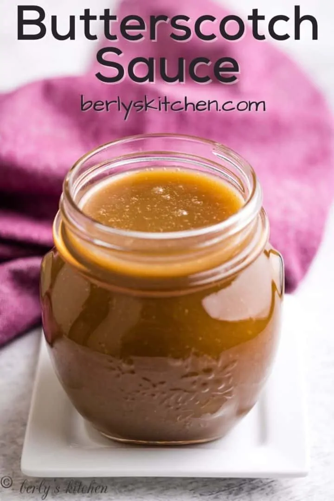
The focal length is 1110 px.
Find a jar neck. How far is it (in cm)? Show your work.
Location: (164, 247)
Edges: (55, 223), (265, 217)
Size in pixels = sqrt((265 - 55)**2 + (223 - 217)**2) = 210 px
True size ~ 7.4 cm
Distance = focal length * true size / size in pixels = 1110 * 7.4 / 210 = 39.1 cm
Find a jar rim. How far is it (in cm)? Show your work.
Location: (176, 235)
Edges: (64, 191), (260, 194)
Size in pixels = sqrt((260 - 64)**2 + (194 - 191)**2) = 196 px
True size ~ 6.9 cm
Distance = focal length * true size / size in pixels = 1110 * 6.9 / 196 = 39.1 cm
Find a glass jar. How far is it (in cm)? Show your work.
Location: (161, 305)
Edges: (158, 134), (165, 442)
Size in pixels = sqrt((165 - 158)**2 + (442 - 134)**2) = 308 px
True size ~ 10.9 cm
Distance = focal length * true size / size in pixels = 1110 * 10.9 / 308 = 39.3 cm
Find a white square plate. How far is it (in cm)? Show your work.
Location: (217, 458)
Edges: (23, 448), (303, 416)
Size in pixels = sqrt((303 - 23)**2 + (448 - 416)**2) = 282 px
True size ~ 10.8 cm
Distance = focal length * true size / size in pixels = 1110 * 10.8 / 282 = 42.5 cm
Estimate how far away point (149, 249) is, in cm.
37.6
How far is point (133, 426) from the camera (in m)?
0.413
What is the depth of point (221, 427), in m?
0.420
